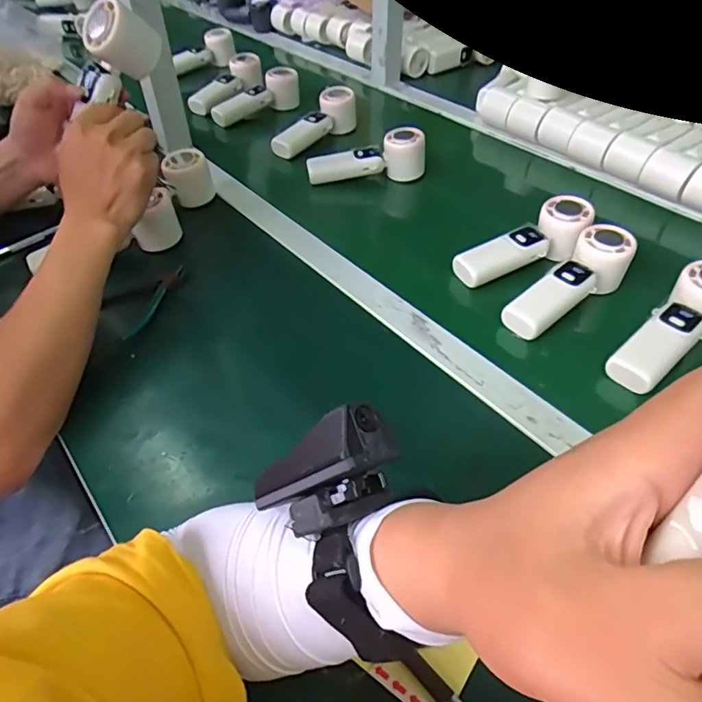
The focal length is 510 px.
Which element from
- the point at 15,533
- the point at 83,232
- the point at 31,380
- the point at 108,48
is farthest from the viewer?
the point at 15,533

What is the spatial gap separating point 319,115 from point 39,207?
1.344 feet

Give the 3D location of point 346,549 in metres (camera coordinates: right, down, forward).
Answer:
(-0.002, 0.077, 0.200)

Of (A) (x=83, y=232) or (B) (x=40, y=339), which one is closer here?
(B) (x=40, y=339)

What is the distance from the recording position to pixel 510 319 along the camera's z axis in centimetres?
51.0

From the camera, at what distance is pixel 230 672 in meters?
0.239

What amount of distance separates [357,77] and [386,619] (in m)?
1.053

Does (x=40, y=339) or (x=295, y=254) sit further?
(x=295, y=254)

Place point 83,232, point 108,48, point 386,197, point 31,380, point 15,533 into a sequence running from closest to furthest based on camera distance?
point 31,380, point 83,232, point 108,48, point 15,533, point 386,197

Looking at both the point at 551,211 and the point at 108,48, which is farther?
the point at 551,211

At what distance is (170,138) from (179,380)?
427 mm

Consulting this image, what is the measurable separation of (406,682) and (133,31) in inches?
24.19

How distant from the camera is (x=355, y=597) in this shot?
7.65 inches

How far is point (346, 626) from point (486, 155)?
81.5cm

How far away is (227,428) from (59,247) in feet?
0.690

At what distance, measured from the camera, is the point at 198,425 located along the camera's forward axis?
447 mm

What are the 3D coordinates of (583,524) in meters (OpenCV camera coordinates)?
(0.058, 0.043, 0.128)

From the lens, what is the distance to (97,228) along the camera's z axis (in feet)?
1.484

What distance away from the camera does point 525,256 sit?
0.563 metres

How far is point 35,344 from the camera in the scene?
0.398 metres

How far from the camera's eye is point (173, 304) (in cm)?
54.9

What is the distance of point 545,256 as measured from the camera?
57.4 centimetres

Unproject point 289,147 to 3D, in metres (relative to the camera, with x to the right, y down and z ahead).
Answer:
(-0.090, -0.298, 0.753)
